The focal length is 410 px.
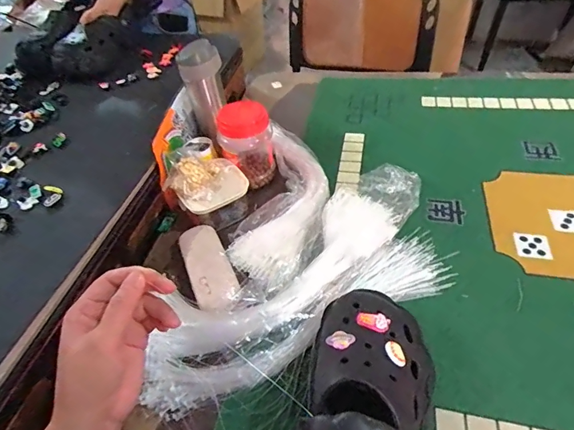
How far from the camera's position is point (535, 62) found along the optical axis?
2260 millimetres

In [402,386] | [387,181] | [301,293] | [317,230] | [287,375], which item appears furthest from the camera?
[387,181]

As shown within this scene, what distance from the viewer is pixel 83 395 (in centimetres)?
30.4

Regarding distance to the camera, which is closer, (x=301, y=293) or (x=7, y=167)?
(x=301, y=293)

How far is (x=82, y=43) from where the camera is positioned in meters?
0.834

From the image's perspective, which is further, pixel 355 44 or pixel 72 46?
pixel 355 44

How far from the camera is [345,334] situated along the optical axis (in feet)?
1.428

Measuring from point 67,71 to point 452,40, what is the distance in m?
1.577

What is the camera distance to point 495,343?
20.33 inches

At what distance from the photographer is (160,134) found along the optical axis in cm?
63.7

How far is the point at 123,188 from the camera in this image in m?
0.616

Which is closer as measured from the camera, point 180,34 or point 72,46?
point 72,46

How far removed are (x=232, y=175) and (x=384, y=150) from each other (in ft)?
1.101

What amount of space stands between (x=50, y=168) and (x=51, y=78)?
303 mm

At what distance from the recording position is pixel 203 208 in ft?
2.050

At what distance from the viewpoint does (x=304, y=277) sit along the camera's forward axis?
1.843 ft

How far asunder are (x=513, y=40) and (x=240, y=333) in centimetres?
242.7

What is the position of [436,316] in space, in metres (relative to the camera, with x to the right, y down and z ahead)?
(0.192, 0.130, 0.541)

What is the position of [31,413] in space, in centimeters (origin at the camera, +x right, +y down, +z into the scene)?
(-28.0, 21.7, 43.9)

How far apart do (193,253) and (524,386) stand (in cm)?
44.2

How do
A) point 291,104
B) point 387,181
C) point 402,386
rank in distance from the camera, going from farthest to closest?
point 291,104 → point 387,181 → point 402,386

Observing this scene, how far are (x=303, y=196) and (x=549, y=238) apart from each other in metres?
0.364

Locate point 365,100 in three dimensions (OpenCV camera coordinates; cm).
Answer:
(17.3, -25.4, 90.2)
